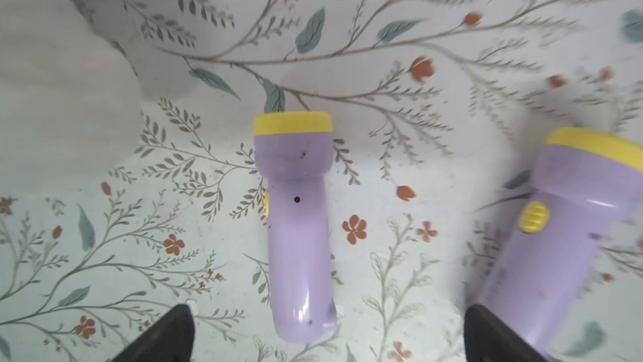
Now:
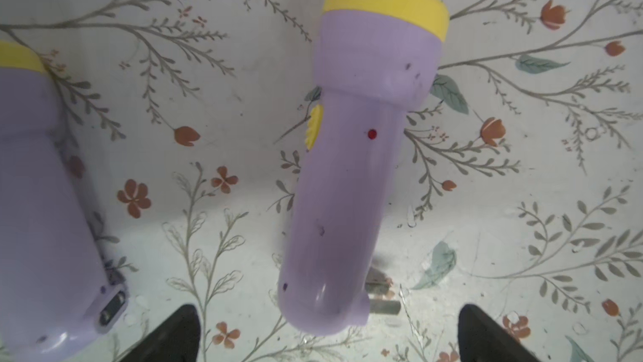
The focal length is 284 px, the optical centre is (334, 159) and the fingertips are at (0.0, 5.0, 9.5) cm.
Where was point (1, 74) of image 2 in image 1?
[323, 137]
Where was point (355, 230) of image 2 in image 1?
[564, 302]
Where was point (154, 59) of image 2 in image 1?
[395, 134]
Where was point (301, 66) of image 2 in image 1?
[506, 162]
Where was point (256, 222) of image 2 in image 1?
[444, 269]
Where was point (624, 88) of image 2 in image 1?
out of view
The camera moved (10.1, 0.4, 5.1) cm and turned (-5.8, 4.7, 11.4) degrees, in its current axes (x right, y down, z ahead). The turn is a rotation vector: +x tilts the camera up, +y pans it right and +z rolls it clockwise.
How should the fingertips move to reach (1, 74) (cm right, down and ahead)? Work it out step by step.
In image 1: (323, 137)
Lens distortion: small
Without the rotation = (323, 137) rotated by (5.8, -4.7, -11.4) degrees = (292, 113)
Shift in x = 292 - 1 = 291 px
Pixels from centre = 292 - 334 = -42 px
Depth = (focal length × move right - pixels from centre × move ahead) / shift = (284 × 10.1 - (-42) × 5.1) / 291 = (2868.4 - (-214.2)) / 291 = 3082.6 / 291 = 10.6 cm
Right of the camera ≈ -12.4 cm
Down from the camera ≈ -3.0 cm
From the fingertips = (right, down, depth) - fingertips = (-12.4, -3.0, 10.6) - (0.0, 5.0, 9.5) = (-12.4, -8.0, 1.1) cm
Between the fingers? no
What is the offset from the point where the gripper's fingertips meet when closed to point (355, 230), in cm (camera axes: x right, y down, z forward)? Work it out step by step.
In image 1: (564, 302)
Lens distortion: small
Without the rotation = (564, 302) rotated by (5.8, -4.7, -11.4) degrees = (539, 220)
Shift in x = 539 - 355 = 184 px
Pixels from centre = 539 - 334 = 205 px
Depth = (focal length × move right - pixels from centre × move ahead) / shift = (284 × 10.1 - 205 × 5.1) / 184 = (2868.4 - 1045.5) / 184 = 1822.9 / 184 = 9.9 cm
Right of the camera ≈ 0.8 cm
Down from the camera ≈ 2.3 cm
From the fingertips = (right, down, depth) - fingertips = (0.8, 2.3, 9.9) - (0.0, 5.0, 9.5) = (0.8, -2.7, 0.4) cm
Between the fingers? no
